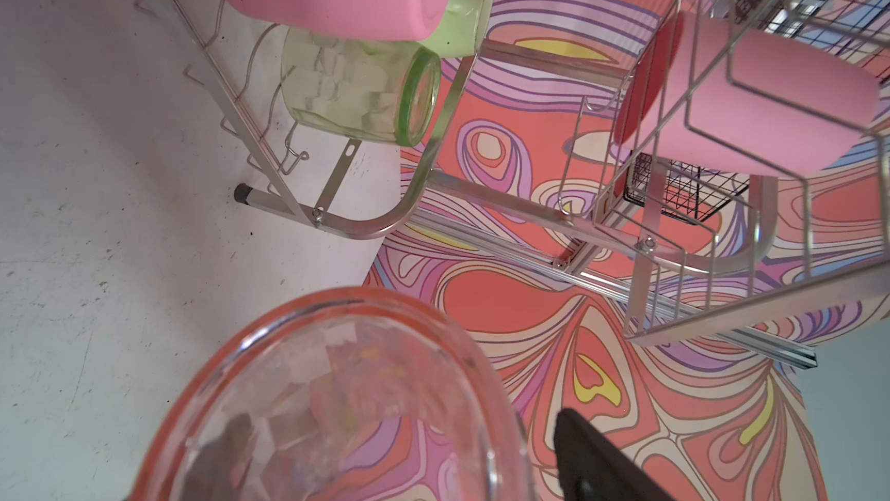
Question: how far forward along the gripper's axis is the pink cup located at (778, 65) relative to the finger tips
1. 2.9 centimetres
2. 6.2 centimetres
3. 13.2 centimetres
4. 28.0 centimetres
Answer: 3

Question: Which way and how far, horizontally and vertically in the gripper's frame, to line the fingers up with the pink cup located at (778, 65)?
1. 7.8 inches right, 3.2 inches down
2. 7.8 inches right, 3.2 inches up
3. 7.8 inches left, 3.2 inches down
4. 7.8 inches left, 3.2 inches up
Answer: 2

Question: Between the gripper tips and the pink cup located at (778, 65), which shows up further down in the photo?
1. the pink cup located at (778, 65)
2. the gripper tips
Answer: 2

